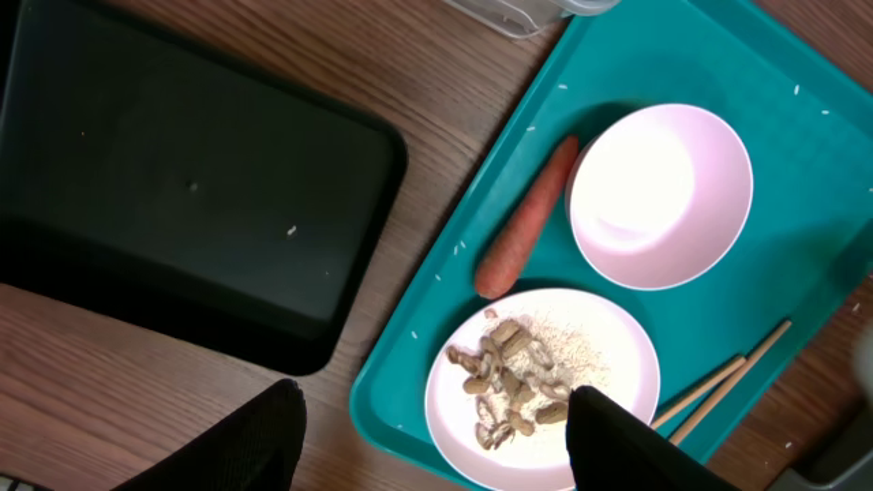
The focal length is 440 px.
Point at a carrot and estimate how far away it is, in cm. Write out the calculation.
Location: (508, 257)
Edge pixels: (482, 297), (578, 144)
Size in pixels = √((578 - 482)² + (297 - 144)²) = 181 px
True size ≈ 12.4 cm
Distance from the camera = focal length · true size / size in pixels = 440 · 12.4 / 181 = 30.1 cm
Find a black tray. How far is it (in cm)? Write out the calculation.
Location: (178, 157)
Edge pixels: (129, 320), (215, 53)
Size in pixels = √((215 - 129)² + (320 - 53)²) = 281 px
True size ≈ 19.1 cm
Distance from the camera = focal length · true size / size in pixels = 440 · 19.1 / 281 = 29.9 cm
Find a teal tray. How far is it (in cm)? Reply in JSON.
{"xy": [704, 53], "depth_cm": 30.5}
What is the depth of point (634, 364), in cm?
35.1
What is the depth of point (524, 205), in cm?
30.9
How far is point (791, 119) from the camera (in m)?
0.320
